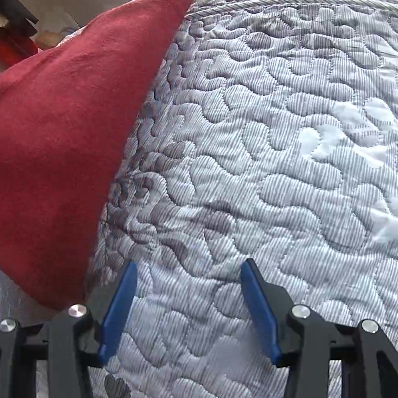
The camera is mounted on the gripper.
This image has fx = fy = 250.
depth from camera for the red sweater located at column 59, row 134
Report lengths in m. Around 0.155 metres.
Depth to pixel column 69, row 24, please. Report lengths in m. Around 1.813 metres.
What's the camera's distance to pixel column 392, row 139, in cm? Around 12.3 centimetres.
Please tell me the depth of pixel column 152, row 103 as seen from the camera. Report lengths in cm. Around 23.6 centimetres.
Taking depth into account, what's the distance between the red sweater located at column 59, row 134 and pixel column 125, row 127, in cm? Around 5.9 centimetres.
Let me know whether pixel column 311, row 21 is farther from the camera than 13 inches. Nope.
